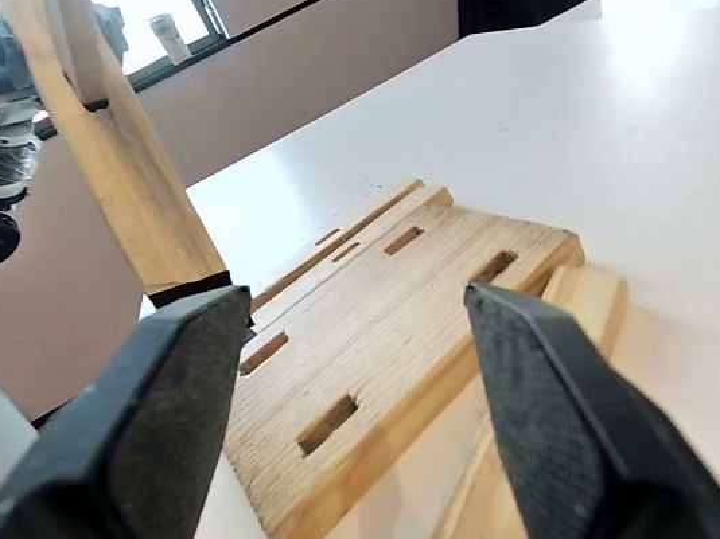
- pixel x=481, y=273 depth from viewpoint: 0.23 meters
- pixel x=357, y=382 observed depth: 0.21 meters
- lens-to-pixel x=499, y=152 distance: 0.41 meters
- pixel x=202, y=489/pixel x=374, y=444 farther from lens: Pixel x=374, y=444
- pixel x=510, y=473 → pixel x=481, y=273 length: 0.16 meters
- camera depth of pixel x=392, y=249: 0.29 meters
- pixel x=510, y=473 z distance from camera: 0.08 meters
